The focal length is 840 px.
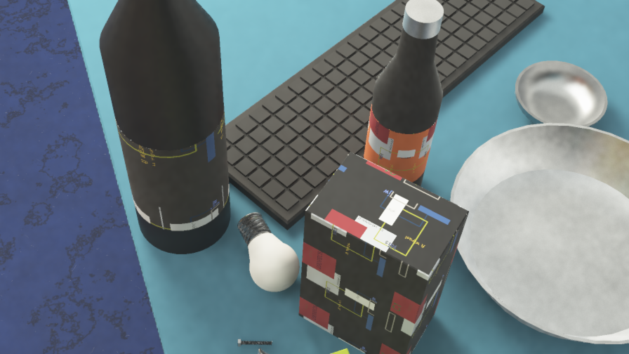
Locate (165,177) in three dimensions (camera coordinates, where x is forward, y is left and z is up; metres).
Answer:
(0.688, 0.122, 0.000)

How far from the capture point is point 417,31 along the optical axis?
657 millimetres

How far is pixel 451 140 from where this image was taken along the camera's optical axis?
880mm

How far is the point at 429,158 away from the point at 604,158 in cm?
17.4

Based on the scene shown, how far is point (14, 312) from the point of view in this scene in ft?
5.289

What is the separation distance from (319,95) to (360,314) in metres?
0.284

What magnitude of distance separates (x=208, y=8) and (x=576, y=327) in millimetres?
539

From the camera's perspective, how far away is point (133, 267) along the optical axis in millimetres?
1683

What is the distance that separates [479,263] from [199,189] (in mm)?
271

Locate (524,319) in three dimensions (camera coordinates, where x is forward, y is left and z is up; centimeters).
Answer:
(70.8, -17.6, -12.0)

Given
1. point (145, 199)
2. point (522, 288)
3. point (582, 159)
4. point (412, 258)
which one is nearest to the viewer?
point (412, 258)

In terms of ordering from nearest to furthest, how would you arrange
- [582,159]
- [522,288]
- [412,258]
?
1. [412,258]
2. [522,288]
3. [582,159]

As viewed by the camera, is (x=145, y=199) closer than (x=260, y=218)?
Yes

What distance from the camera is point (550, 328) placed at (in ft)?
2.462

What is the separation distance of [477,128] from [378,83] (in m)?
0.206

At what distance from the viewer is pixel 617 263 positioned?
79.4 centimetres

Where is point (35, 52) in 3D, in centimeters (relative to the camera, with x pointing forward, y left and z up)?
(202.3, 66.9, 29.9)

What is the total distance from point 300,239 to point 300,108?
0.493ft

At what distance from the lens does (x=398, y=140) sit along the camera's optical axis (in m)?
0.740

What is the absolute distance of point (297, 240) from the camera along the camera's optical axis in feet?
2.620

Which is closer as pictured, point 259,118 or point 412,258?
point 412,258

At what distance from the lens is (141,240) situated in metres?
0.791

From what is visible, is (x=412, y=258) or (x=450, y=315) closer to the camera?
(x=412, y=258)
